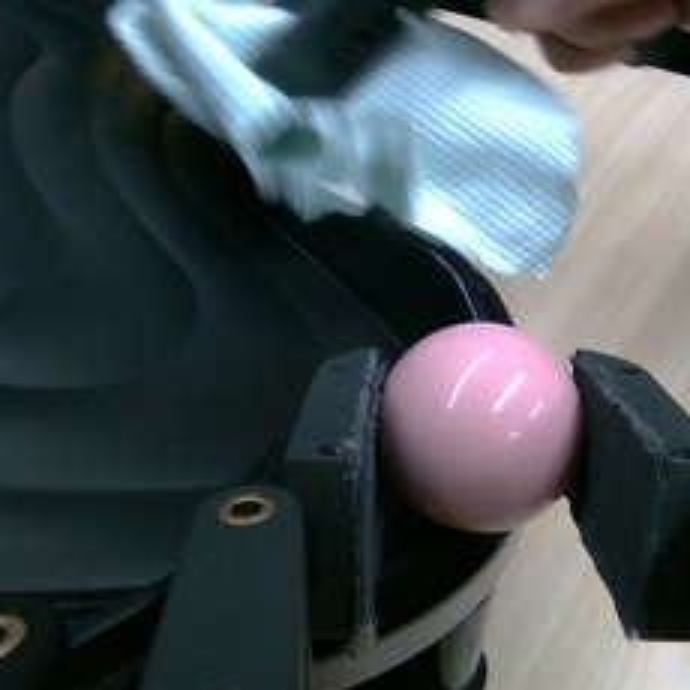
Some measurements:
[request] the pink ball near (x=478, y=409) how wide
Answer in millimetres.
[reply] 28mm
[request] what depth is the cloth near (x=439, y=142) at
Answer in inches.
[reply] 7.5in
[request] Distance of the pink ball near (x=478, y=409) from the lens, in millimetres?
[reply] 87mm
